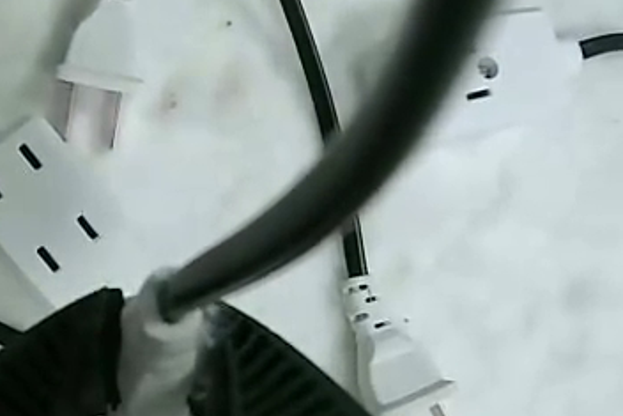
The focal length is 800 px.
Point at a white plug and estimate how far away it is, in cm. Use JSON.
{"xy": [154, 388], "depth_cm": 12.4}
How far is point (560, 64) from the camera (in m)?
0.210
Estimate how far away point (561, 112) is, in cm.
22.8
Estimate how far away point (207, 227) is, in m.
0.212
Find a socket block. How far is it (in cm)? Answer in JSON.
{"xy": [537, 77], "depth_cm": 20.7}
